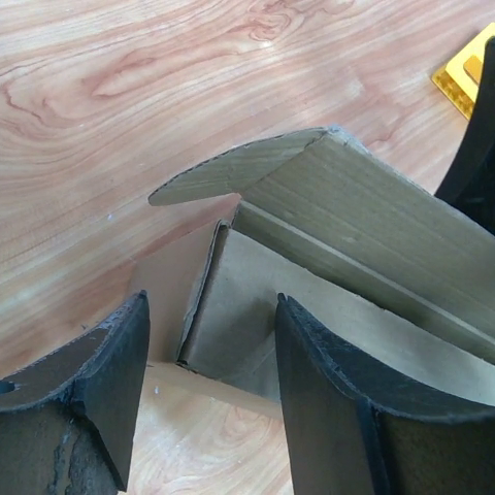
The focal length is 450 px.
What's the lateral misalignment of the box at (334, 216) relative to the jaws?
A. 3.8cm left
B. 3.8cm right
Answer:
B
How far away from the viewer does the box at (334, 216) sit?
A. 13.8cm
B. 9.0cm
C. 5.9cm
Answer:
A
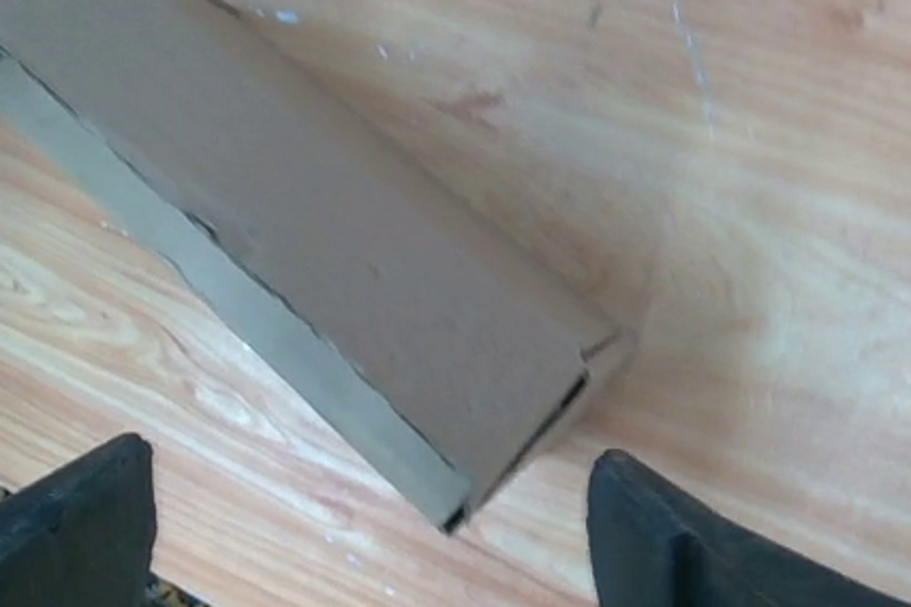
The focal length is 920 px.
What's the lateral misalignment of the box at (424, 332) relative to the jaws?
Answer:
1.0cm right
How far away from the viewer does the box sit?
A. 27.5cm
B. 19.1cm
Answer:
B
